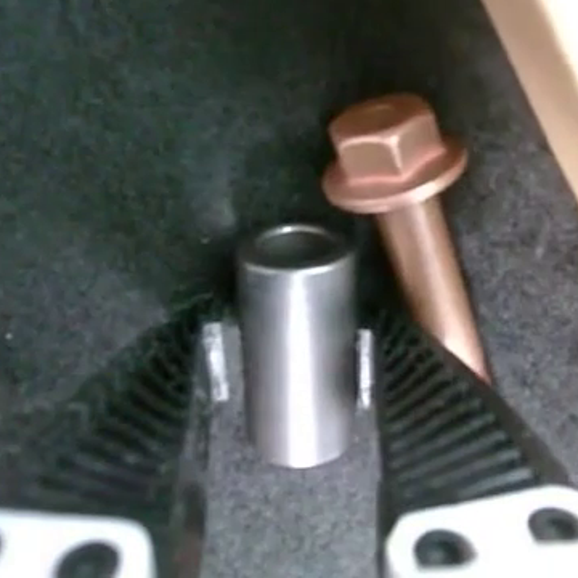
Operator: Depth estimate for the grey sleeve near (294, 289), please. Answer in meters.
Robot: The grey sleeve near (294, 289) sits about 0.104 meters away.
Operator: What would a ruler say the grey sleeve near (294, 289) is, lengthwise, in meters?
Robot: Around 0.039 meters, longest side.
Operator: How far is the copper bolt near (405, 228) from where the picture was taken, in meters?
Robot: Its depth is about 0.112 meters.
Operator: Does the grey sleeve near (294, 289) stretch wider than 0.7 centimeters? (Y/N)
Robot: Y
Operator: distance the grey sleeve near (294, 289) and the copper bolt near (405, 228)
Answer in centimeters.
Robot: ~2.0 centimeters
